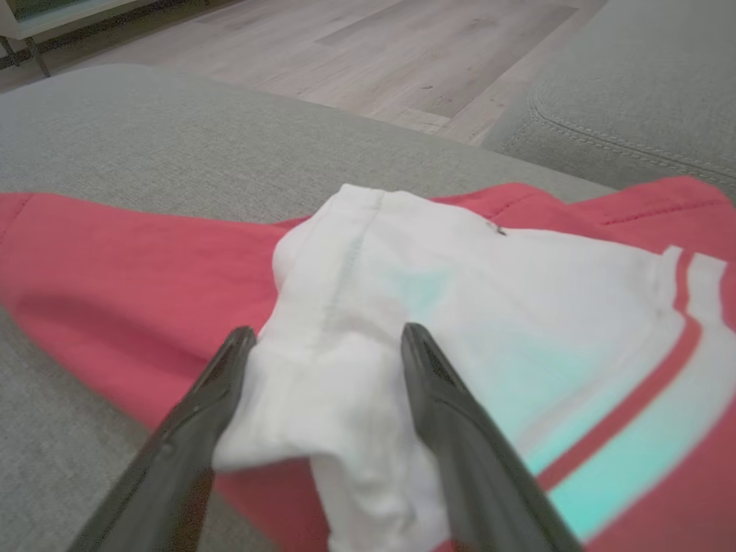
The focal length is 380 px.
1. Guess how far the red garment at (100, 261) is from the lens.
4.6in
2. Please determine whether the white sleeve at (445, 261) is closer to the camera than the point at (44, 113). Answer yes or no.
yes
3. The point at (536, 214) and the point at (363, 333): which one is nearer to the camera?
the point at (363, 333)
